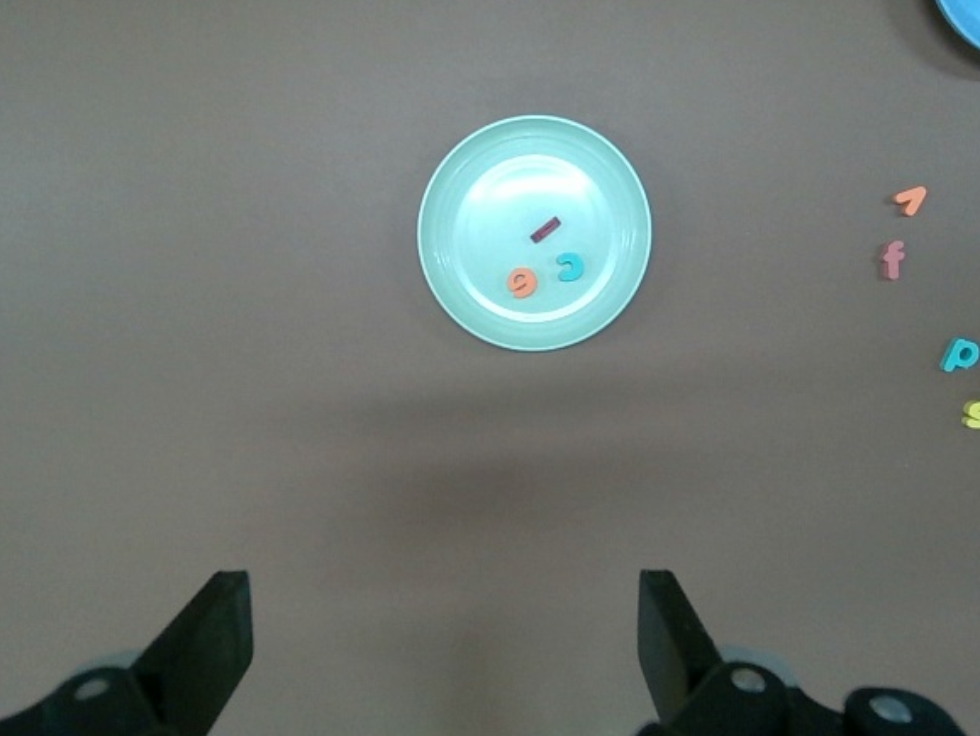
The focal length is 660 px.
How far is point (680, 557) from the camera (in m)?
0.62
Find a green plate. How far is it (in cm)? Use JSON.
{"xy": [534, 211], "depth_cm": 57.0}
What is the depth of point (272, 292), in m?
0.59
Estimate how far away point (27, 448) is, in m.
0.62
